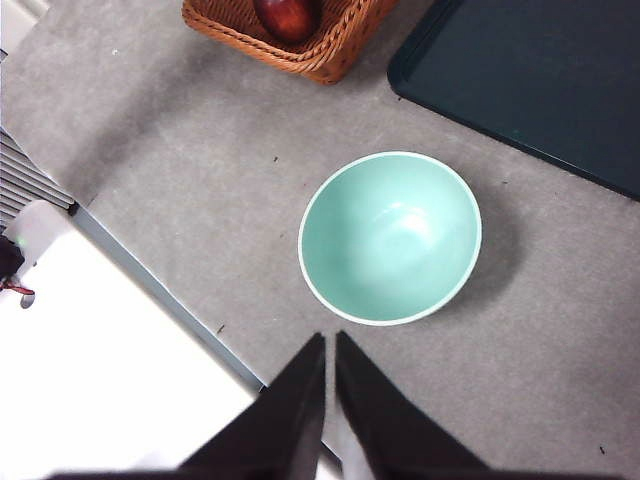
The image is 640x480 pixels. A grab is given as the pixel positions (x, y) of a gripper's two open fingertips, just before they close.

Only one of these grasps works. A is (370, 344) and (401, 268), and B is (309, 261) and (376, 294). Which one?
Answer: A

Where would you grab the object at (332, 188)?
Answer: [[308, 299], [375, 255]]

